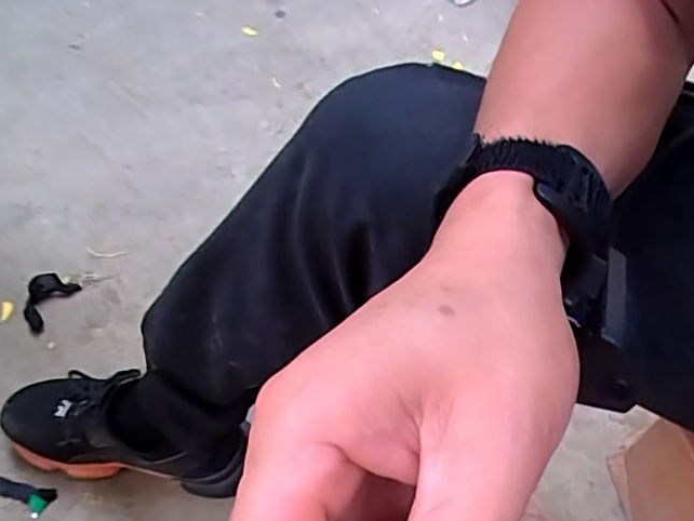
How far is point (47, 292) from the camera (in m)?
0.764
